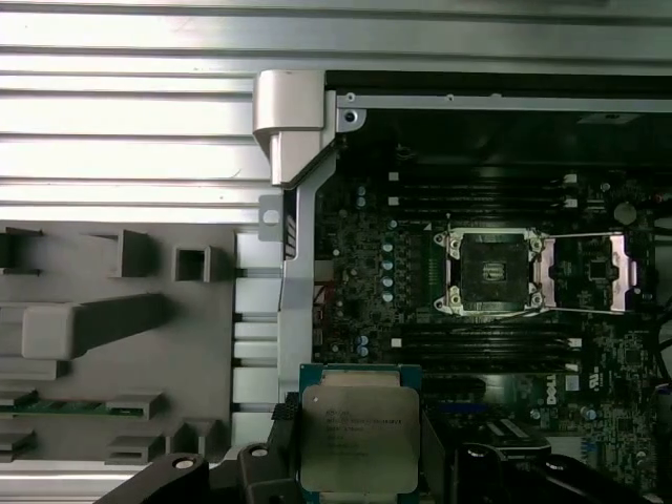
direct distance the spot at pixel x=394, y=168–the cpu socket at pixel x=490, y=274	4.8 in
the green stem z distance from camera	not visible
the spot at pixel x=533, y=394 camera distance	13.8 in
